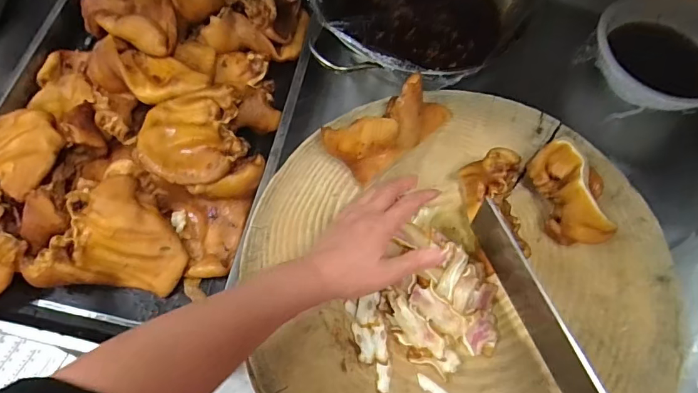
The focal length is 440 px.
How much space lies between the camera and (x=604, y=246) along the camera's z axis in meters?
0.477

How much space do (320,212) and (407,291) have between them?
0.133 metres

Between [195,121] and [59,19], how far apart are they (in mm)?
317

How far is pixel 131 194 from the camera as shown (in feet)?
1.743

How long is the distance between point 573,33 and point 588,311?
43.6 cm

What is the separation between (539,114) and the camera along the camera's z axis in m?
0.551

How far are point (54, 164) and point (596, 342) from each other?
26.24 inches

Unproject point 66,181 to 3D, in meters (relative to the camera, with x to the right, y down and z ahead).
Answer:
(-0.369, -0.019, 0.570)

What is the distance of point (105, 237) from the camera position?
0.520m

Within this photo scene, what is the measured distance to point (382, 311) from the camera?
1.455 feet

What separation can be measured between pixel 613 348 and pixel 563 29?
467mm

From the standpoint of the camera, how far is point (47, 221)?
0.504 m

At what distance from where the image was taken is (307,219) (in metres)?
0.492

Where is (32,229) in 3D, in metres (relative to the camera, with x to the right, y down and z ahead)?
(-0.382, 0.041, 0.523)

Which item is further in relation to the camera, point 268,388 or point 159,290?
point 159,290

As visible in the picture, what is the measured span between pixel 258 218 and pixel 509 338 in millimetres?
296

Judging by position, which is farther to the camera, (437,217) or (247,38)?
(247,38)

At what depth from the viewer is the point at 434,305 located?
430 mm

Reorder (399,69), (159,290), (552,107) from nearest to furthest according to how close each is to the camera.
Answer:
(159,290) → (399,69) → (552,107)

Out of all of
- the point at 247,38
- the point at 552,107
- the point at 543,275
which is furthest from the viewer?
the point at 552,107

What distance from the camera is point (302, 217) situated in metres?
0.493

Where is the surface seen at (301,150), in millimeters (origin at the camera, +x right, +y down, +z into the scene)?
(-58, -55, 530)

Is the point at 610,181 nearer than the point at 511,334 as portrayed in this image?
No
